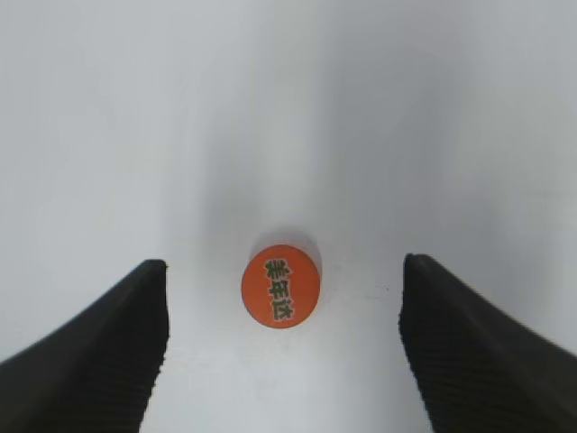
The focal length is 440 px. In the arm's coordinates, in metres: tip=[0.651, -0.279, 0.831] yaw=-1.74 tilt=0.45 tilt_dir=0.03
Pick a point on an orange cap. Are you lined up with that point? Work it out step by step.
Orange cap: at (281, 280)
Spot straight below the gripper: (291, 280)
Error right in the picture ≈ -0.003 m
Error up in the picture ≈ 0.000 m
Picture right, in the arm's axes = (cos(yaw), sin(yaw)) = (cos(-1.74), sin(-1.74)) = (-0.168, -0.986)
Picture up, in the arm's axes = (-sin(yaw), cos(yaw)) = (0.986, -0.168)
Move = error right × picture right + error up × picture up = -0.003 × (-0.168, -0.986) + 0.000 × (0.986, -0.168) = (0.001, 0.003) m
Target = tip + move = (0.651, -0.279) + (0.001, 0.003) = (0.652, -0.276) m
Length of the move = √(0.001² + 0.003²) = 0.003 m
Lined up (within 0.02 m)? 0.003 < 0.02, so yes
